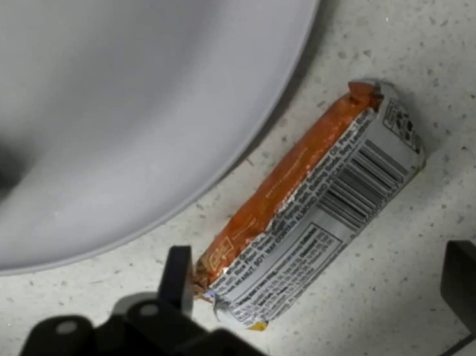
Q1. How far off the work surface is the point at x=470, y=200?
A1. approximately 0.000m

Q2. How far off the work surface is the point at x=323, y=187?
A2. approximately 0.025m

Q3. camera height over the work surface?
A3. approximately 0.185m

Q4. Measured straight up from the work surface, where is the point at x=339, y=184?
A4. approximately 0.027m

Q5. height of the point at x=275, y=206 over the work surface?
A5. approximately 0.021m

